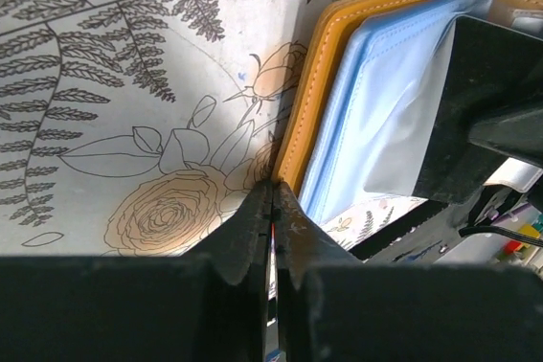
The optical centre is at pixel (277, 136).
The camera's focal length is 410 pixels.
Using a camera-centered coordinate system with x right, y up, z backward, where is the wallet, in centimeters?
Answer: 3.4, 3.0, -12.2
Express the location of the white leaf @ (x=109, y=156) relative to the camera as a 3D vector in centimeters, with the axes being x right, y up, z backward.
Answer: -4.1, -0.5, -10.1
